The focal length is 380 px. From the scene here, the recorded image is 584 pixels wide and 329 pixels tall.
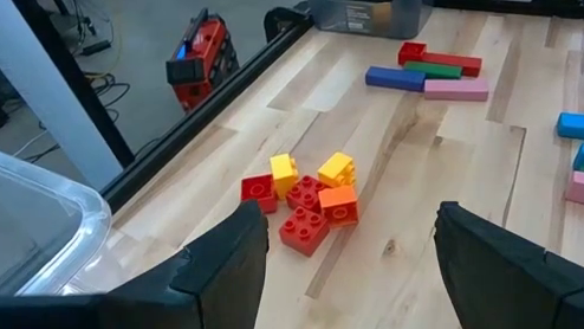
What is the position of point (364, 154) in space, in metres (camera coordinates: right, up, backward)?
(0.080, 0.011, -0.415)

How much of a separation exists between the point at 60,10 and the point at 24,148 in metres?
1.49

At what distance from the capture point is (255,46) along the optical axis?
241.8 centimetres

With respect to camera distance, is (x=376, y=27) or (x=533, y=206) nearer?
(x=533, y=206)

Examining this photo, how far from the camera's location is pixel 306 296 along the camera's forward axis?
313 millimetres

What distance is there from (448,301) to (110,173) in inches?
49.65

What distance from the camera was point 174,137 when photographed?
0.47m

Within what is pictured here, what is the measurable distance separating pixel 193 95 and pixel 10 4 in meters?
0.79

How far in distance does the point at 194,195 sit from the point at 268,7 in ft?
8.79

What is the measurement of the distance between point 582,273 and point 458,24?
1.997 feet

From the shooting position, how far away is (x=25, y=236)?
0.31 m

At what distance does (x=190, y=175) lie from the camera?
440 mm

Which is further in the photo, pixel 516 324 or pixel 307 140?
pixel 307 140

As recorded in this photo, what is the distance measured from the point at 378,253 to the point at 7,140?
2457 millimetres

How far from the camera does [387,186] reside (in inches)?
14.85

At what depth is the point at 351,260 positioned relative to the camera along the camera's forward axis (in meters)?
0.33

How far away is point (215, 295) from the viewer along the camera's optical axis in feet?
0.22

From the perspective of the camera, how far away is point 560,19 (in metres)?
0.54

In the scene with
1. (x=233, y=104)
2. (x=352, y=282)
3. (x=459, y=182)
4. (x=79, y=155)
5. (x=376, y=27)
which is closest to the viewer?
(x=352, y=282)

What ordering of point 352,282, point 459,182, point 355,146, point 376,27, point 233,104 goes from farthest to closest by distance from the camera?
point 376,27, point 233,104, point 355,146, point 459,182, point 352,282

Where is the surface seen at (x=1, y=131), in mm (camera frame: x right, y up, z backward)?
(-1626, 185, -2237)

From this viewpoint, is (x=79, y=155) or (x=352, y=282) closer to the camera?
(x=352, y=282)

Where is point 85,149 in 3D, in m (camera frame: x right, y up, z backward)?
(-0.644, 0.047, -1.238)
